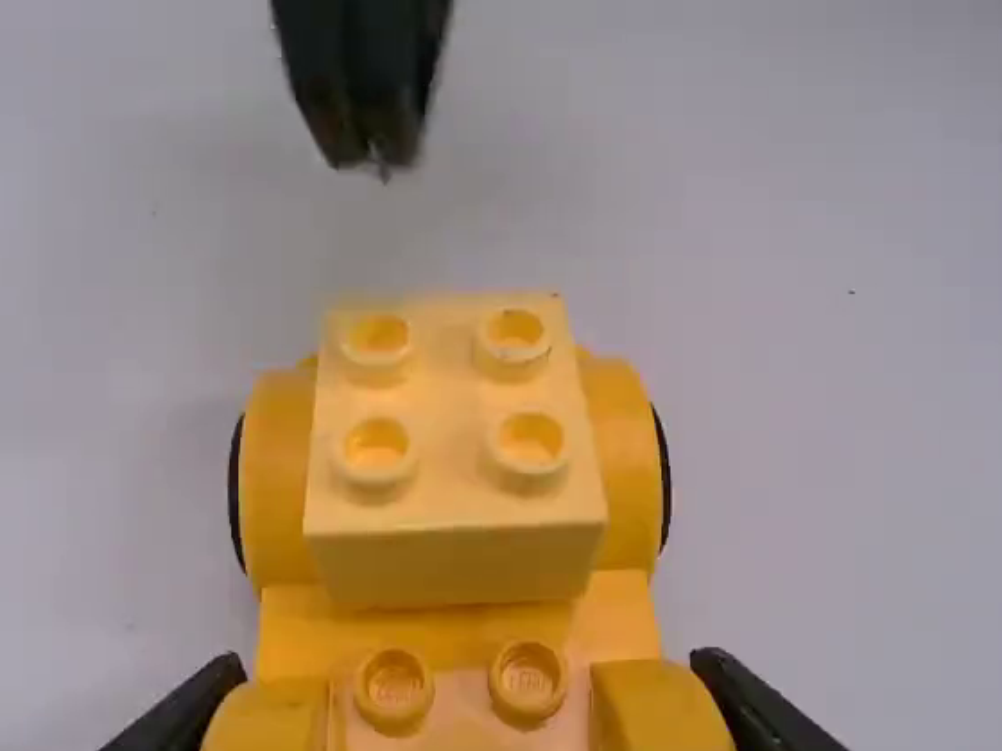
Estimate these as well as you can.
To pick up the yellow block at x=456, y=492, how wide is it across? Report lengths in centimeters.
3.2 cm

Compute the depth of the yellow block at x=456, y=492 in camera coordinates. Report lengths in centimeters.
7.6 cm

